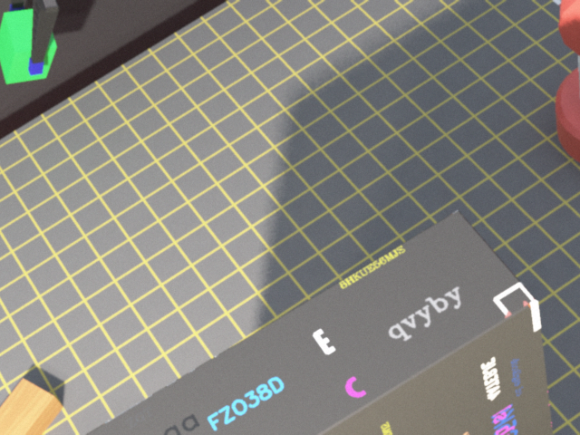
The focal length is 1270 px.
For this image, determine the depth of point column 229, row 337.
34.9 inches

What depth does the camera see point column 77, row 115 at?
41.1 inches

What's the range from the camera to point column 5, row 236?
38.8 inches

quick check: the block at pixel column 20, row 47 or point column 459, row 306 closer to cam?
Point column 459, row 306

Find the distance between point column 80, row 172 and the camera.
39.6 inches

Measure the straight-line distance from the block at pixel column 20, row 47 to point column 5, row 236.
5.9 inches

